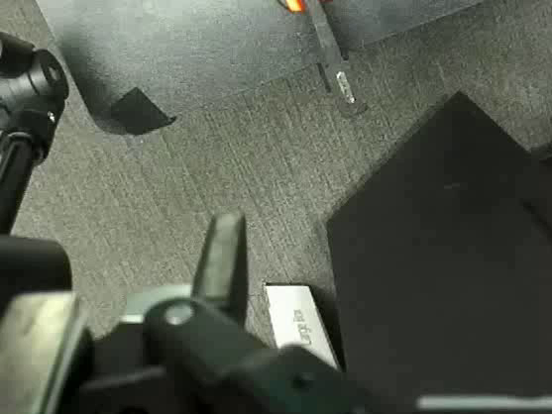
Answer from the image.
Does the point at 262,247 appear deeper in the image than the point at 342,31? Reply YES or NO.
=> YES
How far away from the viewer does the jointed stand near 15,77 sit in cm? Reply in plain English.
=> Along the camera's viewing axis, the jointed stand near 15,77 is 40.7 centimetres out.
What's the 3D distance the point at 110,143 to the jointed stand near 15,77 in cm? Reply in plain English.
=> As the crow flies, the point at 110,143 to the jointed stand near 15,77 is 91.2 centimetres.
